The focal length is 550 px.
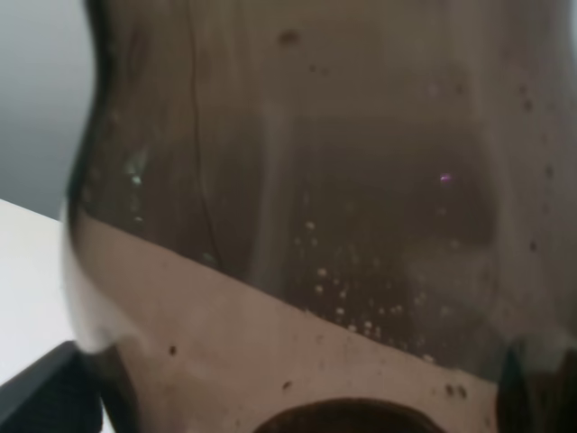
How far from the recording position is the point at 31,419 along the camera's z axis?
0.329 ft

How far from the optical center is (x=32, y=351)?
1.008 feet

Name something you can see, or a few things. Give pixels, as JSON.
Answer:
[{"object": "bottle", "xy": [325, 207]}]

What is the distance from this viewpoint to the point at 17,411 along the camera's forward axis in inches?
3.78

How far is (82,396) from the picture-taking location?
12.1cm
